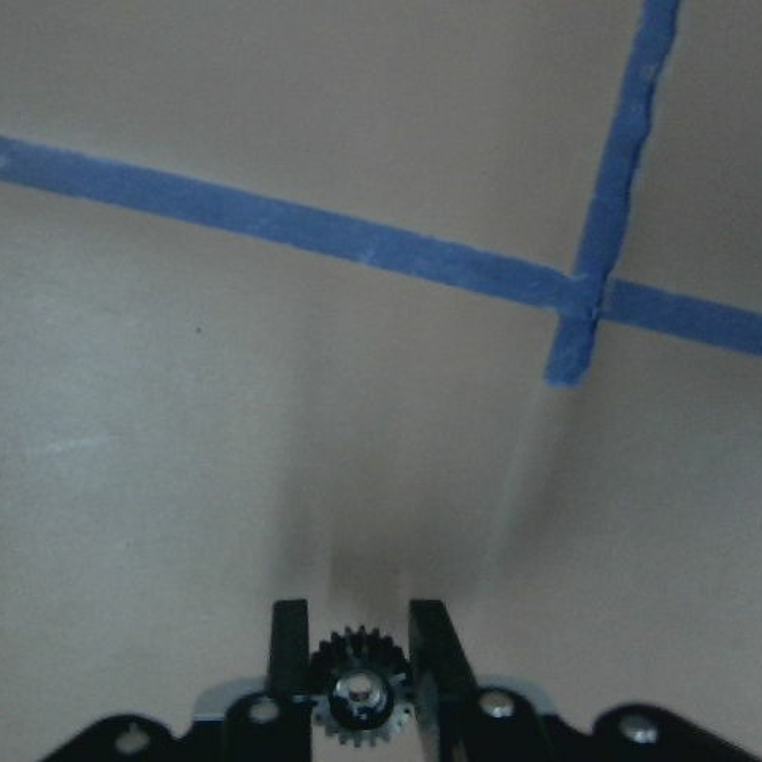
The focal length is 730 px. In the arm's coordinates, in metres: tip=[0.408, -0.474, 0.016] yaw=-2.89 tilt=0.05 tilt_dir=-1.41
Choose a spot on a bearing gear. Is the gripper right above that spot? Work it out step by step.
Bearing gear: pixel (357, 667)
Where the gripper would land: (359, 651)
Error right in the picture ≈ 0.000 m
Error up in the picture ≈ 0.002 m
Picture right, in the arm's axes = (cos(yaw), sin(yaw)) = (cos(-2.89), sin(-2.89)) = (-0.969, -0.249)
Picture up, in the arm's axes = (-sin(yaw), cos(yaw)) = (0.249, -0.969)
Move = error right × picture right + error up × picture up = 0.000 × (-0.969, -0.249) + 0.002 × (0.249, -0.969) = (0.000, -0.002) m
New position = tip + move = (0.408, -0.474) + (0.000, -0.002) = (0.408, -0.476) m
Distance to move = √(0.000² + (-0.002)²) = 0.002 m
Lined up (within 0.02 m)? 0.002 < 0.02, so yes
